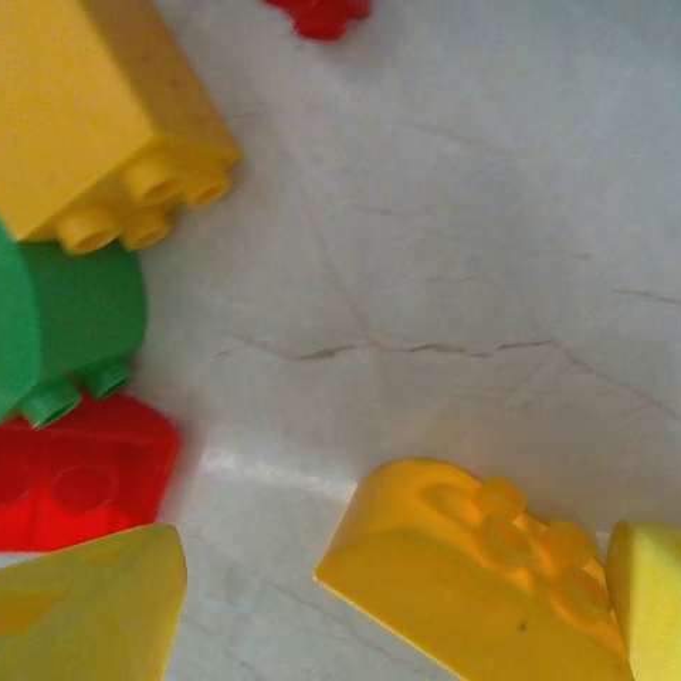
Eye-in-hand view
If the right side of the image is trimmed away right up to the gripper, is the yellow lego at (77, 114) removed?
(A) yes
(B) no
Answer:
(B) no
Should a hand pushing the yellow lego at (77, 114) toward the gripper rest on its left side, camera's view?
(A) yes
(B) no
Answer:
(A) yes
Suppose the image is mirrored top-to-bottom; is the yellow lego at (77, 114) then positioned lower in it than the green lego at (37, 322)?
(A) no
(B) yes
Answer:
(B) yes
